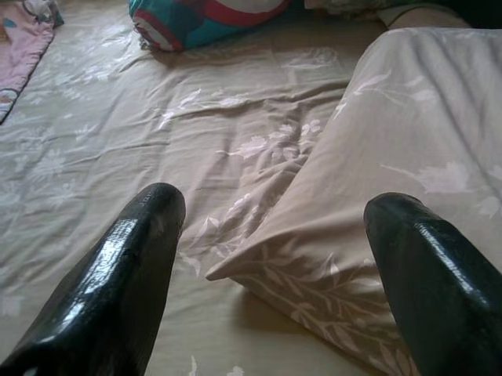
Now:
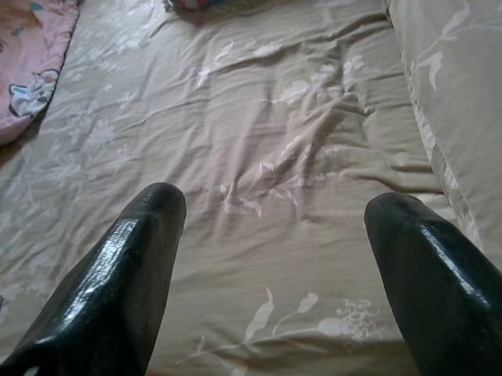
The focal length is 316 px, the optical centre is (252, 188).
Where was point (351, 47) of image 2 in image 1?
[311, 110]
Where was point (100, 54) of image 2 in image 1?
[67, 81]
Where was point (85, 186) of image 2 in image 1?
[20, 219]
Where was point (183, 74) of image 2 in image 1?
[147, 113]
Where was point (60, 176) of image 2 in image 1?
out of view
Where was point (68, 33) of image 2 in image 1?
[38, 54]
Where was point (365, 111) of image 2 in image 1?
hidden
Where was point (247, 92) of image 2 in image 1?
[206, 141]
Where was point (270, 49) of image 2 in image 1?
[234, 102]
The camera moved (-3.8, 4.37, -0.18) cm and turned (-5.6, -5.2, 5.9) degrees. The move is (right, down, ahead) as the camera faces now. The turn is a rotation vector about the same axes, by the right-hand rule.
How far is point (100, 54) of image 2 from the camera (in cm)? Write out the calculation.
Match in image 1: (67, 81)
Lens distortion: small
Corrected for the turn = (67, 81) rotated by (5.6, 5.2, -5.9) degrees = (87, 70)
Shift in y = 70 - 54 = 16 px
Pixels from centre = 70 - 188 = -118 px
Depth = (focal length · move down - pixels from centre · move ahead) / shift = (316 · 4.37 - (-118) · (-0.18)) / 16 = (1380.92 - 21.24) / 16 = 1359.68 / 16 = 85.0 cm
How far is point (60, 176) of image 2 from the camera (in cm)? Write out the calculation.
Match in image 1: out of view, so can't triangulate
Depth ≈ 64.2 cm
